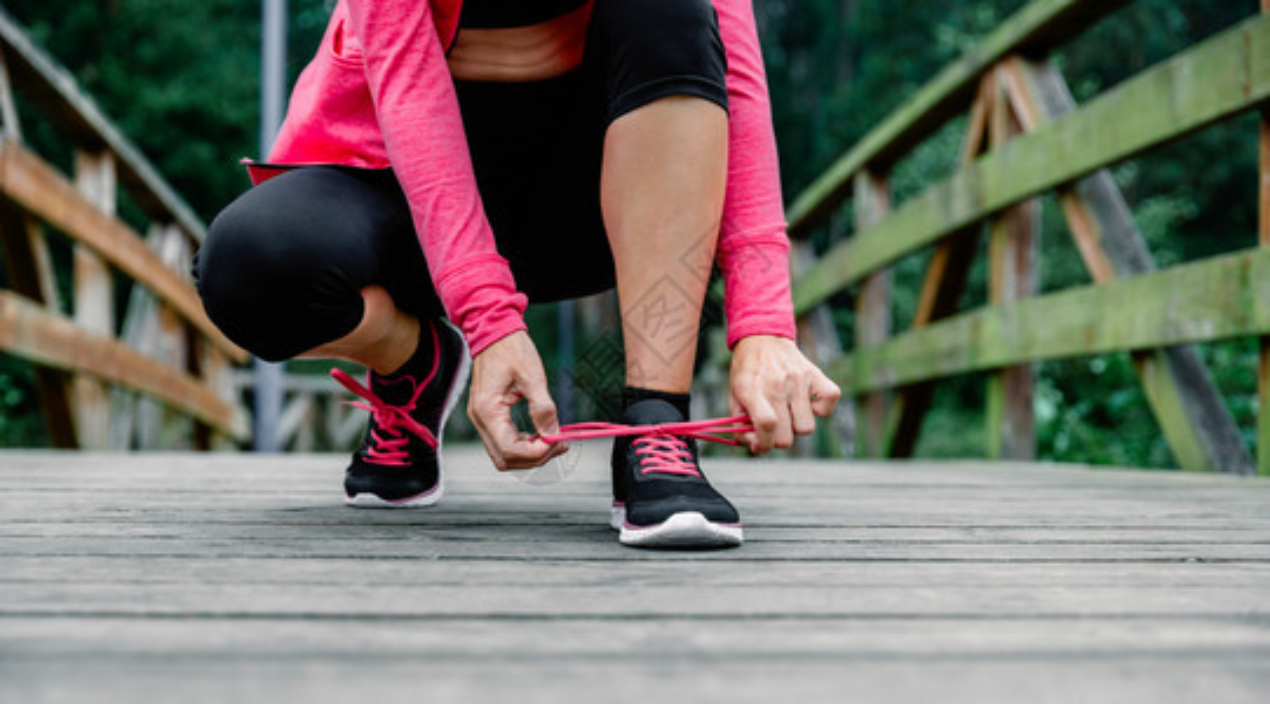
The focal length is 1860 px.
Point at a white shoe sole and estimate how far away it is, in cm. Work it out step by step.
Position in the image: (440, 444)
Endpoints: (395, 508), (470, 355)
Span in pixels = sqrt((470 - 395)^2 + (508 - 355)^2) = 170 px
Actual span: about 16.8 cm
Depth = focal length * actual span / span in pixels = 1860 * 16.8 / 170 = 183.8 cm
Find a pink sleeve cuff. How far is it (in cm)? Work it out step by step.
Position in the image: (482, 299)
Endpoints: (463, 259), (501, 339)
Span in pixels = sqrt((501 - 463)^2 + (339 - 259)^2) = 89 px
Actual span: about 7.4 cm
Depth = focal length * actual span / span in pixels = 1860 * 7.4 / 89 = 154.7 cm
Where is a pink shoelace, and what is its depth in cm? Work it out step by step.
Position in the image: (660, 440)
Endpoints: (538, 437), (752, 430)
Span in pixels = sqrt((752 - 538)^2 + (437 - 430)^2) = 214 px
Actual span: about 18.3 cm
Depth = focal length * actual span / span in pixels = 1860 * 18.3 / 214 = 159.1 cm
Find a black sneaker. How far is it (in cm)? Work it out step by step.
Position in the image: (407, 425)
Endpoints: (376, 508), (447, 322)
Span in pixels = sqrt((447 - 376)^2 + (508 - 322)^2) = 199 px
Actual span: about 19.7 cm
Depth = focal length * actual span / span in pixels = 1860 * 19.7 / 199 = 184.1 cm
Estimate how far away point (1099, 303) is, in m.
2.451
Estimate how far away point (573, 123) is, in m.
1.827
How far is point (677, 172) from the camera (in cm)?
163.8
